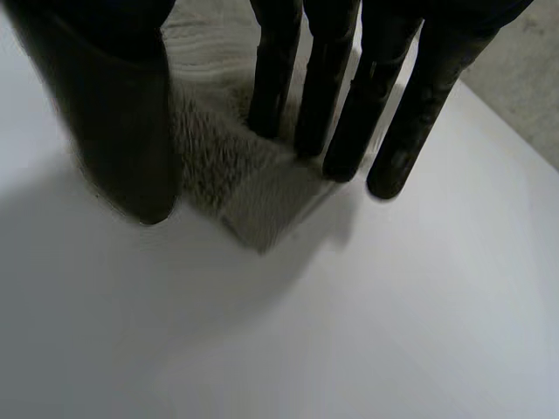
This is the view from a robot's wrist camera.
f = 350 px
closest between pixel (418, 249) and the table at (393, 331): The table at (393, 331).
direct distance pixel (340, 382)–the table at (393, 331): 3.7 cm.
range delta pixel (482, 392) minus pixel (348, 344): 2.2 cm.
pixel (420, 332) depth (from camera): 15.7 cm.
